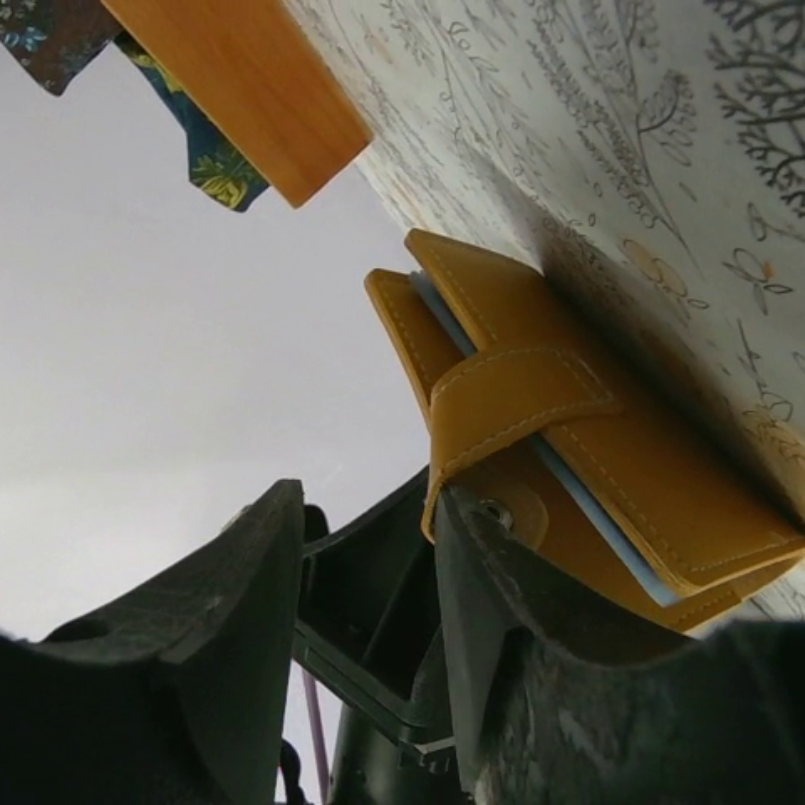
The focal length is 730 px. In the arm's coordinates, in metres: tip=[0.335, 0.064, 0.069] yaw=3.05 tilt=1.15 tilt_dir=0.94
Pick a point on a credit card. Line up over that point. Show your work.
Credit card: at (602, 520)
Where the gripper would land: (633, 276)
Gap right in the image ≈ 0.034 m (as if seen from straight overhead; perspective puts the point's pixel left of the landing spot)
Gap up in the image ≈ 0.003 m
Image right, in the arm's axes = (cos(yaw), sin(yaw)) = (cos(3.05), sin(3.05)) = (-0.996, 0.091)
Image up, in the arm's axes = (-sin(yaw), cos(yaw)) = (-0.091, -0.996)
Move = gap right * image right + gap up * image up = 0.034 * (-0.996, 0.091) + 0.003 * (-0.091, -0.996) = (-0.034, 0.000) m
Goal = tip + move = (0.335, 0.064) + (-0.034, 0.000) = (0.301, 0.064) m
Distance to move = sqrt((-0.034)^2 + 0.000^2) = 0.034 m
Already lined up (within 0.02 m)? 0.034 >= 0.02, so no
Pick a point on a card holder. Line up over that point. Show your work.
Card holder: at (626, 453)
Where the gripper would land: (633, 276)
Gap right in the image ≈ 0.031 m
Gap up in the image ≈ -0.010 m
Image right, in the arm's axes = (cos(yaw), sin(yaw)) = (cos(3.05), sin(3.05)) = (-0.996, 0.091)
Image up, in the arm's axes = (-sin(yaw), cos(yaw)) = (-0.091, -0.996)
Move = gap right * image right + gap up * image up = 0.031 * (-0.996, 0.091) + (-0.010) * (-0.091, -0.996) = (-0.030, 0.013) m
Goal = tip + move = (0.335, 0.064) + (-0.030, 0.013) = (0.305, 0.077) m
Distance to move = sqrt((-0.030)^2 + 0.013^2) = 0.033 m
Already lined up (within 0.02 m)? 0.033 >= 0.02, so no
